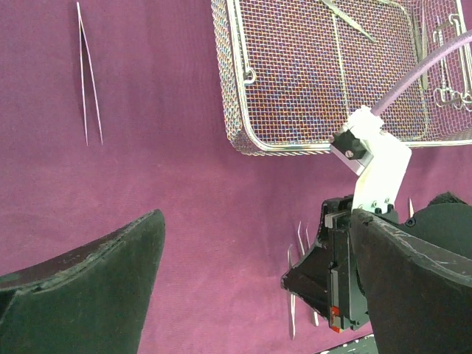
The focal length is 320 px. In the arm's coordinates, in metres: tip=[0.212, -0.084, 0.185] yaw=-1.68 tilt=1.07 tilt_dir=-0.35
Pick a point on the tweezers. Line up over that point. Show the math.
Tweezers: at (82, 29)
Where the gripper would land: (184, 219)
Offset right in the image ≈ -0.100 m
Offset up in the image ≈ 0.173 m
Image right, in the arm's axes = (cos(yaw), sin(yaw)) = (cos(-1.68), sin(-1.68)) = (-0.109, -0.994)
Image up, in the arm's axes = (-sin(yaw), cos(yaw)) = (0.994, -0.109)
Move = offset right × image right + offset up × image up = -0.100 × (-0.109, -0.994) + 0.173 × (0.994, -0.109) = (0.183, 0.081) m
Target = tip + move = (0.212, -0.084) + (0.183, 0.081) = (0.395, -0.003) m
Distance to move = √(0.183² + 0.081²) = 0.200 m
Lined up to begin with (within 0.02 m)? 0.200 ≥ 0.02, so no
